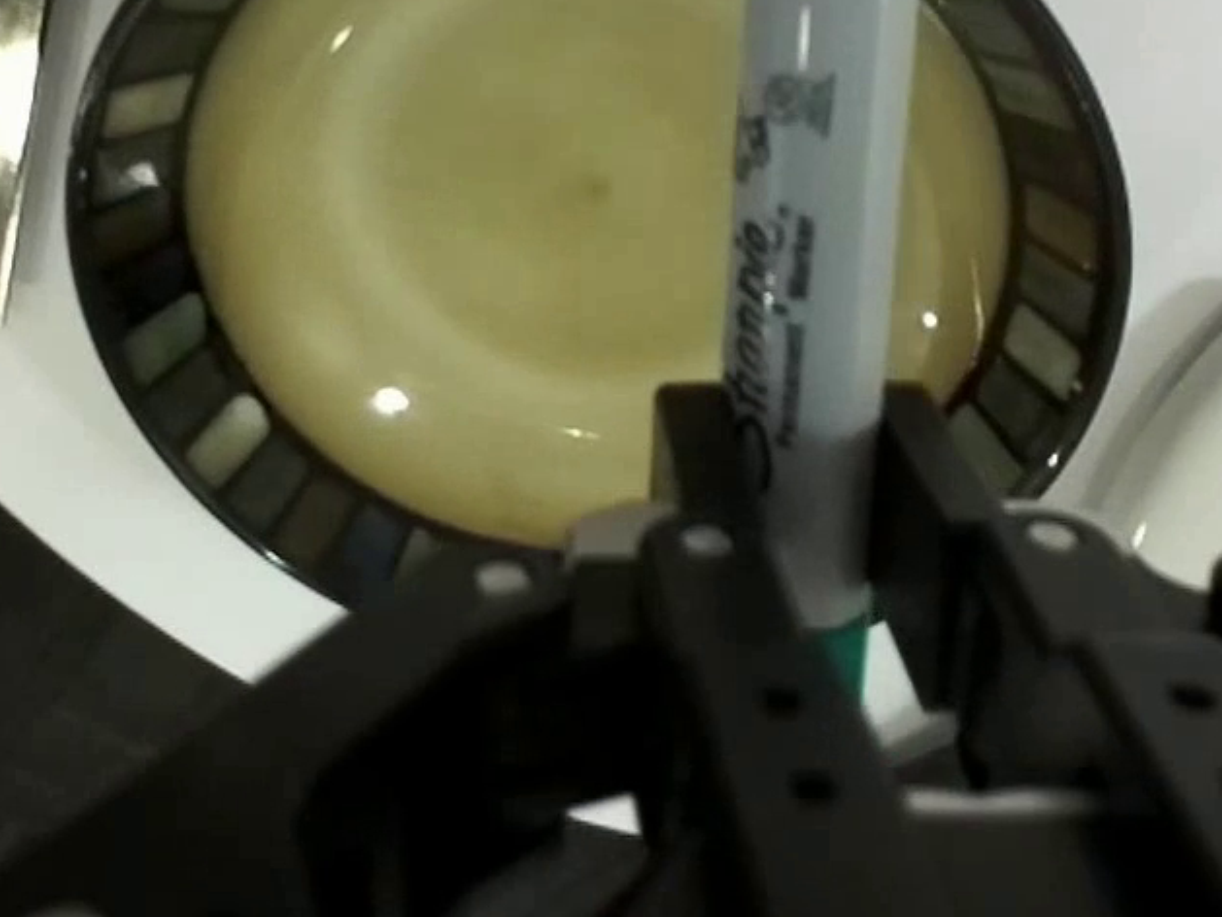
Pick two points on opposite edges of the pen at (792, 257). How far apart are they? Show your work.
Actual size ~ 1.7 cm
Endpoints: (733, 253), (894, 265)
Apparent size = sqrt((894 - 733)**2 + (265 - 253)**2) = 161 px
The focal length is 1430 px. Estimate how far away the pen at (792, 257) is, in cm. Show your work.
Depth = focal length * actual size / apparent size = 1430 * 1.7 / 161 = 15.1 cm
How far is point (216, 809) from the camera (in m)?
0.093
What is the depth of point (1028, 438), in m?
0.287
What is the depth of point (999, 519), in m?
0.130
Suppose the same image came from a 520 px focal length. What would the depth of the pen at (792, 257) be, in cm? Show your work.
Depth = focal length * actual size / apparent size = 520 * 1.7 / 161 = 5.5 cm
